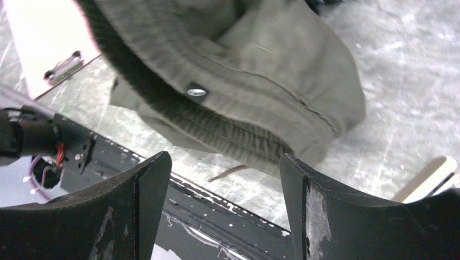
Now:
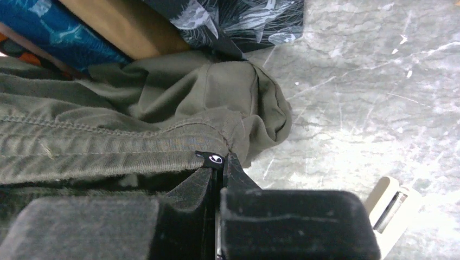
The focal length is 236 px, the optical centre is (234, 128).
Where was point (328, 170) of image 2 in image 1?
[374, 141]
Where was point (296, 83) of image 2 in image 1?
[358, 45]
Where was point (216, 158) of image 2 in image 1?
moved
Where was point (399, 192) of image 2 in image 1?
[454, 173]
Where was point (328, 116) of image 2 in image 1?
[386, 84]
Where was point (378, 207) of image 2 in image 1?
[426, 184]
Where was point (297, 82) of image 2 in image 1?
[358, 43]
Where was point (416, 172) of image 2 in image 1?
out of view
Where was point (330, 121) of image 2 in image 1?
[387, 89]
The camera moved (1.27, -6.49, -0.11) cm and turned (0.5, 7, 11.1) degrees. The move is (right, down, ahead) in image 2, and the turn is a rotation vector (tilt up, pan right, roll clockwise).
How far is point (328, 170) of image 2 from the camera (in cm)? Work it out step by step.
Match in image 1: (374, 141)
Lens distortion: small
Corrected for the turn = (374, 141) rotated by (-0.5, -7, -11.1) degrees = (338, 119)
Shift in y = 119 - 170 = -51 px
Pixels from centre = 119 - 128 = -9 px
Depth = (focal length × move down - pixels from centre × move ahead) / shift = (236 × (-6.49) - (-9) × (-0.11)) / (-51) = (-1531.64 - 0.99) / (-51) = -1532.63 / (-51) = 30.1 cm
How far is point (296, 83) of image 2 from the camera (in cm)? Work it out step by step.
Match in image 1: (358, 45)
Lens distortion: small
Corrected for the turn = (358, 45) rotated by (-0.5, -7, -11.1) degrees = (306, 33)
Shift in y = 33 - 83 = -50 px
Pixels from centre = 33 - 128 = -95 px
Depth = (focal length × move down - pixels from centre × move ahead) / shift = (236 × (-6.49) - (-95) × (-0.11)) / (-50) = (-1531.64 - 10.45) / (-50) = -1542.09 / (-50) = 30.8 cm
